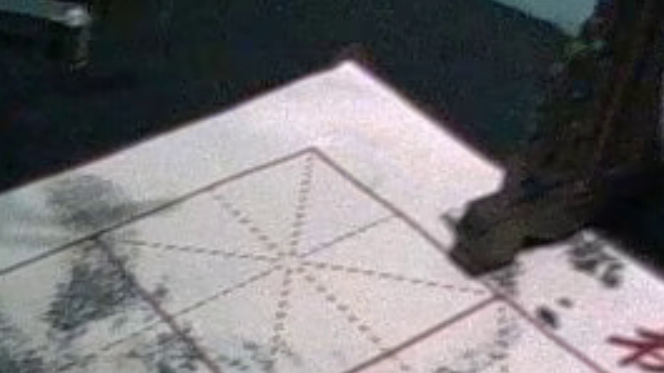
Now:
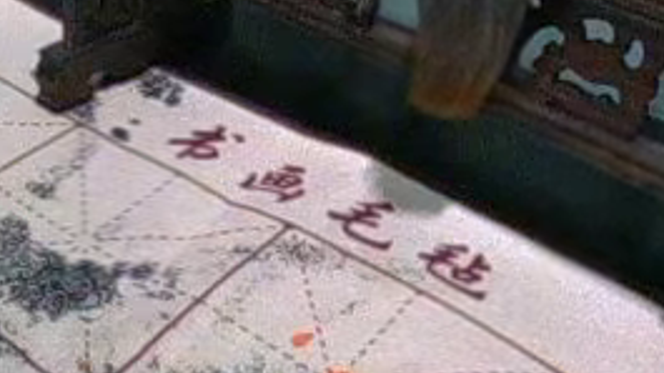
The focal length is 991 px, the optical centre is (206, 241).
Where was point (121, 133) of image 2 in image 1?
[549, 317]
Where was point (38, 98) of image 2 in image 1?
[451, 253]
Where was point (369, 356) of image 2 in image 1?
out of view
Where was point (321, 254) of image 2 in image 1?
out of view
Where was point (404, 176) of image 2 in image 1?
out of view
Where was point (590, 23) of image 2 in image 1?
out of view
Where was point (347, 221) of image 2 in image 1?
out of view
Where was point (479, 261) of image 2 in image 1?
out of view
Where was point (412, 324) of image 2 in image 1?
out of view
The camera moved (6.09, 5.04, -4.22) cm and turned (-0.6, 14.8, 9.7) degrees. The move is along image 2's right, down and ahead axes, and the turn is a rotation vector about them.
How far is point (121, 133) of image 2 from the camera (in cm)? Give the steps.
In image 1: (549, 317)
Lens distortion: small
Without the rotation = (549, 317) rotated by (0.6, -14.8, -9.7) degrees = (288, 268)
Disparity in x = 288 − 121 = 167 px
Pixels from centre = 288 − 206 = 82 px
Depth = (focal length × move right − pixels from centre × move ahead) / disparity = (991 × 6.09 − 82 × (-4.22)) / 167 = (6035.19 − (-346.04)) / 167 = 6381.23 / 167 = 38.2 cm
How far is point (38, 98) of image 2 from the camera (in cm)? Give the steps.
In image 1: (451, 253)
Lens distortion: small
Without the rotation = (451, 253) rotated by (0.6, -14.8, -9.7) degrees = (189, 223)
Disparity in x = 189 − 38 = 151 px
Pixels from centre = 189 − 206 = -17 px
Depth = (focal length × move right − pixels from centre × move ahead) / disparity = (991 × 6.09 − (-17) × (-4.22)) / 151 = (6035.19 − 71.74) / 151 = 5963.45 / 151 = 39.5 cm
